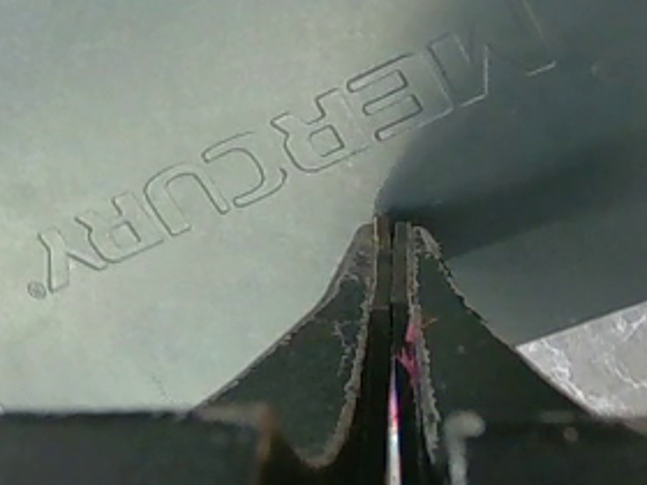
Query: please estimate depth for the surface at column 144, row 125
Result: Roughly 0.152 m
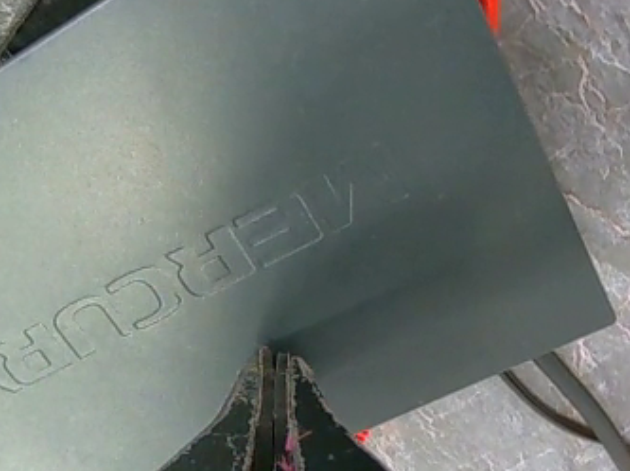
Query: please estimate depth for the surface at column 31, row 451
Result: Roughly 0.158 m
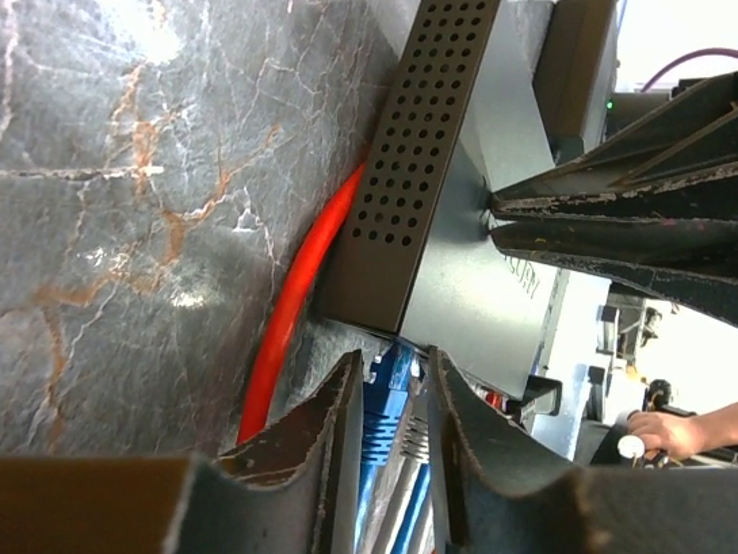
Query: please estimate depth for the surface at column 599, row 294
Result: Roughly 0.811 m
